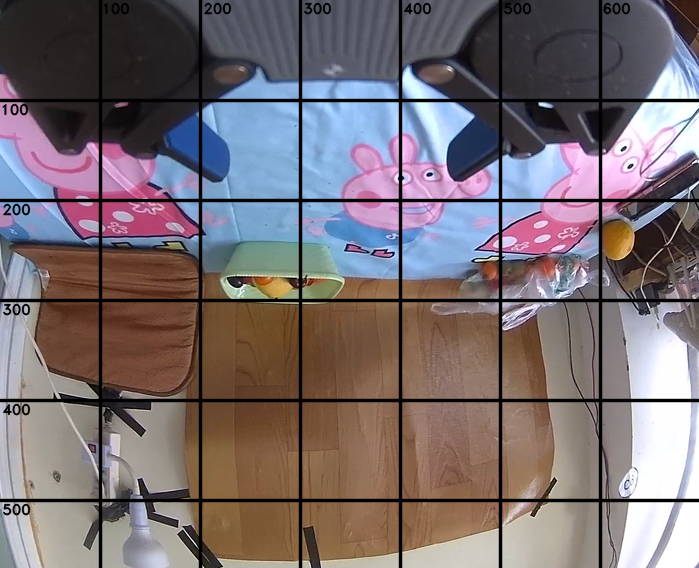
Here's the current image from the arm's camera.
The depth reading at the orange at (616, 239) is 416 mm.
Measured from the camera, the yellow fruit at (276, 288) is 486 mm away.
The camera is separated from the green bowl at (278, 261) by 443 mm.
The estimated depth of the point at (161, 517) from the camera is 463 mm.
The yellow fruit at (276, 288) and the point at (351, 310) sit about 214 mm from each other.
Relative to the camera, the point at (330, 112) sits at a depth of 245 mm.
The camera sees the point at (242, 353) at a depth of 597 mm.
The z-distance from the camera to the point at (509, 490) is 586 mm.
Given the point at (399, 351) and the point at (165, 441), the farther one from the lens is the point at (399, 351).
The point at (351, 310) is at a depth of 666 mm.
